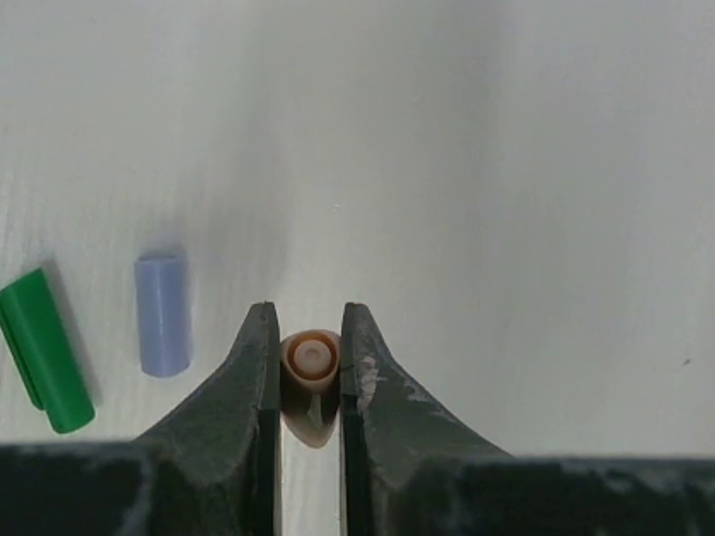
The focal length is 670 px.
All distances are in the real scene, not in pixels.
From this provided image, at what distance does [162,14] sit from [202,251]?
62mm

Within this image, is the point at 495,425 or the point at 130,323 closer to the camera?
the point at 130,323

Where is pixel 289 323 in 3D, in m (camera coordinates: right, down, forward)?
(-0.019, 0.015, 0.188)

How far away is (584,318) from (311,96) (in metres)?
0.113

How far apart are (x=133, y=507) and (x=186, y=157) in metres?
0.147

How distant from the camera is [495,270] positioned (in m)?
0.205

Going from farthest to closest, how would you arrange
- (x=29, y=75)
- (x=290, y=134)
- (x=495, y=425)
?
(x=495, y=425) > (x=290, y=134) > (x=29, y=75)

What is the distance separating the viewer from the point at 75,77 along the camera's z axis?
0.160 meters

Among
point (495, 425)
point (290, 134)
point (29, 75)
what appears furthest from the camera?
point (495, 425)

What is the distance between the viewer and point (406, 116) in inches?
7.43

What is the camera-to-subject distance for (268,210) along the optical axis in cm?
18.1

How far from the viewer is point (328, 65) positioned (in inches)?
7.06

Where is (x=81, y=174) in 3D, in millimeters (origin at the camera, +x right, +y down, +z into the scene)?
(-70, -24, 164)

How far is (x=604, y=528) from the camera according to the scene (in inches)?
1.30

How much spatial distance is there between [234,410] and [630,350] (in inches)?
6.86

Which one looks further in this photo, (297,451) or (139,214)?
(297,451)

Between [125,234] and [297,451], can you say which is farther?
[297,451]

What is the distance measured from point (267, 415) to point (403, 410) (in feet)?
0.059

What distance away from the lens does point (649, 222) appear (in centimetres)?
22.0

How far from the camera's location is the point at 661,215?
0.221 m

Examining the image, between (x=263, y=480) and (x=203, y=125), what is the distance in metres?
0.122

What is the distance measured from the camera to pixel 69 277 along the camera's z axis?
167mm

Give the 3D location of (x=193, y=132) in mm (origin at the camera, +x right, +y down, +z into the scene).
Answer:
(-43, -36, 171)
